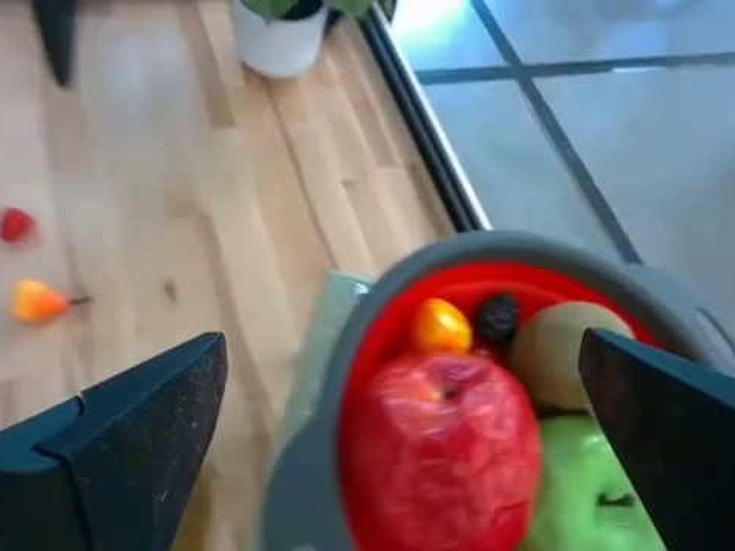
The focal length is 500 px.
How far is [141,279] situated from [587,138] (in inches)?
73.52

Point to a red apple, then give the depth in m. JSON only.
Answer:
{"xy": [441, 429], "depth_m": 0.168}

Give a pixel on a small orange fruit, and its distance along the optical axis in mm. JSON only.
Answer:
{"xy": [444, 325], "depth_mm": 225}

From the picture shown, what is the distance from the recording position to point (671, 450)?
0.08 m

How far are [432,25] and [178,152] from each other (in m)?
1.80

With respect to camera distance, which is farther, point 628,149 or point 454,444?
point 628,149

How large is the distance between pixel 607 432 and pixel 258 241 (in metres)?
0.39

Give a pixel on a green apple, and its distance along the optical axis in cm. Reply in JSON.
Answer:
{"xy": [590, 478], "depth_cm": 20.4}

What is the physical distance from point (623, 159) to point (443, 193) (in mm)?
1668

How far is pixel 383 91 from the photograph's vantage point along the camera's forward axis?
57.1cm

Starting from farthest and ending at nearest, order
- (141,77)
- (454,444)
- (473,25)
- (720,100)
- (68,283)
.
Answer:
(720,100) > (473,25) > (141,77) > (68,283) > (454,444)

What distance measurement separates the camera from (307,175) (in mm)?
496

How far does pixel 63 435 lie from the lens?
0.06 meters

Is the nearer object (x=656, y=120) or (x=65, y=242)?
(x=65, y=242)

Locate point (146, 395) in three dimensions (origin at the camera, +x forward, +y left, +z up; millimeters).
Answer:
(76, 33, -18)

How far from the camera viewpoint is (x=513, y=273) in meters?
0.26

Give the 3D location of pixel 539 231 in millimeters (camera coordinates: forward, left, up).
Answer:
(1625, -563, 143)

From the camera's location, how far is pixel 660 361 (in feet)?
0.28

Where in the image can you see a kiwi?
(571, 345)

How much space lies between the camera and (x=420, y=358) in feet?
0.68

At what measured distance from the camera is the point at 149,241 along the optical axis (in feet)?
1.41
